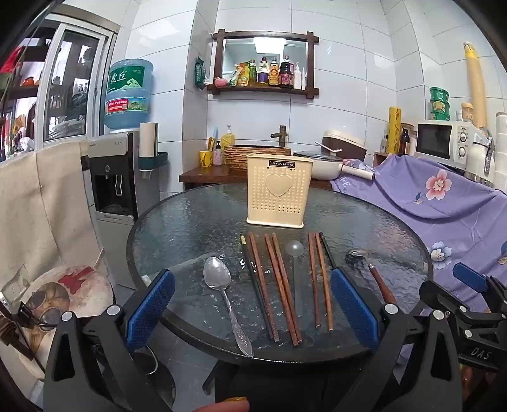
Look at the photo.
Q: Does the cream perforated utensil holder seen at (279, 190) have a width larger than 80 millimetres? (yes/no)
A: Yes.
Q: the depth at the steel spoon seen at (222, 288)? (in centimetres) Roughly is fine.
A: 25 centimetres.
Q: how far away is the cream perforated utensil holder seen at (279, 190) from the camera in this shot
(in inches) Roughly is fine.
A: 16 inches.
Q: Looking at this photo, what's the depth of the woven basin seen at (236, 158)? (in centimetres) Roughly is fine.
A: 98 centimetres.
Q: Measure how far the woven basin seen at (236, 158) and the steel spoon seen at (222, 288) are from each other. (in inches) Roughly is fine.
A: 33 inches.
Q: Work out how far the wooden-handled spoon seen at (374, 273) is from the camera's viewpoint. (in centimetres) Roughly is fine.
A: 26 centimetres.
